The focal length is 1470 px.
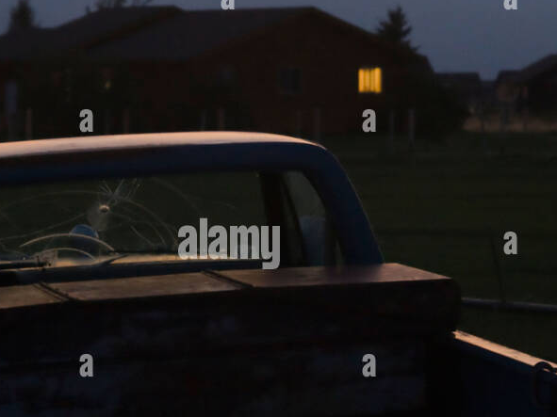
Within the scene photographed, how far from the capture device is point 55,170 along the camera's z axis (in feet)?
16.2

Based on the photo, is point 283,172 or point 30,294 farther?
point 283,172

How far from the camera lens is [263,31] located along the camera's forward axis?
6497 centimetres

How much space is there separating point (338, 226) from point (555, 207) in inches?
859

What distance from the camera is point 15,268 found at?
5400 millimetres

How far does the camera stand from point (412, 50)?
232ft

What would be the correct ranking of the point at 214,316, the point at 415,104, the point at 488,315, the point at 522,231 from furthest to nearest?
the point at 415,104 > the point at 522,231 > the point at 488,315 > the point at 214,316

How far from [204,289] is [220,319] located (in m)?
0.10

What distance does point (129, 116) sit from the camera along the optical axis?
49.7 metres

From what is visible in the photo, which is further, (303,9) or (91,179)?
(303,9)

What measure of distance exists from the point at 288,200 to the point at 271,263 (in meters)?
0.25

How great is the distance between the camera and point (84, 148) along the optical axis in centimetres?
513

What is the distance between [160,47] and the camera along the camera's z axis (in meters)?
66.0

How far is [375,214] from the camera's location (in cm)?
2543

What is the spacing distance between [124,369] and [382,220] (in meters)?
19.8

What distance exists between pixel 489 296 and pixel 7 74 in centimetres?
5935

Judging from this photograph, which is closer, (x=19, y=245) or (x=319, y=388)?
(x=319, y=388)

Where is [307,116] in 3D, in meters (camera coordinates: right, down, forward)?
(1.28, -4.06, 65.08)

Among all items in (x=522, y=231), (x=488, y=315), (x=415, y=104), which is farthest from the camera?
(x=415, y=104)

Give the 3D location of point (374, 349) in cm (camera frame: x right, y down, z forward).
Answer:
(29, 43, 449)

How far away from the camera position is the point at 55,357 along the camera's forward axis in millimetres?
4152

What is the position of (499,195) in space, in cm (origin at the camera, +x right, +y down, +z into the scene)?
(448, -26, 2999)

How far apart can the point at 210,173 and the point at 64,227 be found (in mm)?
860
